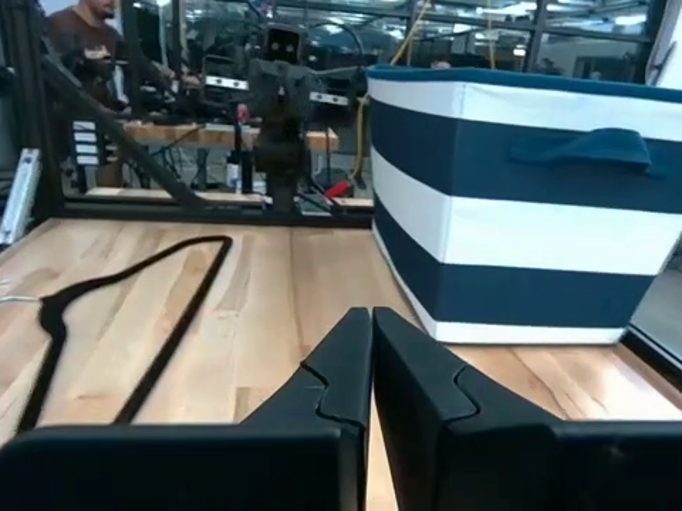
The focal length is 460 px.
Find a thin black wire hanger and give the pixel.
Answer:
(127, 290)

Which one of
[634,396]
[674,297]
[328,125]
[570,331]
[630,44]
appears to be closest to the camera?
[634,396]

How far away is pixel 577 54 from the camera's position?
4.51m

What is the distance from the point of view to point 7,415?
0.33 m

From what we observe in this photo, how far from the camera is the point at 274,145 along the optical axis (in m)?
0.71

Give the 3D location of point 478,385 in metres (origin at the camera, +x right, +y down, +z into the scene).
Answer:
(0.020, 0.019, 0.068)

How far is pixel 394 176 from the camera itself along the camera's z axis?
523mm

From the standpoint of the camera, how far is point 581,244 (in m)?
0.43

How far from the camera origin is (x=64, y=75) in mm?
648

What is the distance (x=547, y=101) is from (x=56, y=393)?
0.45m

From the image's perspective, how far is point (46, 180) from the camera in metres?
0.69

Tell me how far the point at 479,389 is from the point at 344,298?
18.85 inches

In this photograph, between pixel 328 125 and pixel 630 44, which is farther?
pixel 630 44

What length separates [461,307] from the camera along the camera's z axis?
44.7cm

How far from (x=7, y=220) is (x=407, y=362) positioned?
0.72 metres

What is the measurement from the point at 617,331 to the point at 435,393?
19.68 inches

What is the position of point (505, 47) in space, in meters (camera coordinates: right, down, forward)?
(1.645, -2.087, 4.629)

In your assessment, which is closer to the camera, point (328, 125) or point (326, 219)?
point (328, 125)
